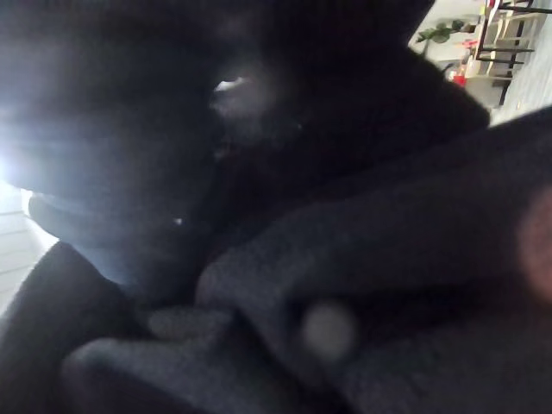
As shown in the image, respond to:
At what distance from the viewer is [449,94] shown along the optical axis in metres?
0.064

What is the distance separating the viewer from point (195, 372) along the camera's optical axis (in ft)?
0.149

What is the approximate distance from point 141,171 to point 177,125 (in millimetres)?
11

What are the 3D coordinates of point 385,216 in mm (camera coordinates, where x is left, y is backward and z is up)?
(-32, -72, 0)

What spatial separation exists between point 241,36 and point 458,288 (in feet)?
0.193

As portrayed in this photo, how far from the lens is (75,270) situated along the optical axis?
6.9 cm

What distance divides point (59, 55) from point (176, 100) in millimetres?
18

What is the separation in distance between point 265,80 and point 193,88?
18 millimetres

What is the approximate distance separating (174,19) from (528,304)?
0.235 ft

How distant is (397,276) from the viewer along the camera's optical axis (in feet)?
0.147

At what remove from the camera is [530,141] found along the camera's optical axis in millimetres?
46

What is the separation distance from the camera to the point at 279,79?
60 millimetres

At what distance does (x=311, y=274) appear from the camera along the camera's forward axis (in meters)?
0.046

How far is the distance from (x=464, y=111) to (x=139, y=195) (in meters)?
0.079

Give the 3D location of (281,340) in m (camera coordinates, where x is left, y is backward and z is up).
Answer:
(-0.002, -0.047, -0.022)

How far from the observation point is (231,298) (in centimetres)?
5.0

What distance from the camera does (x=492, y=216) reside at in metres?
0.044

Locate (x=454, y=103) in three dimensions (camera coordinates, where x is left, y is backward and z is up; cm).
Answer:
(-4.6, -6.4, 2.8)
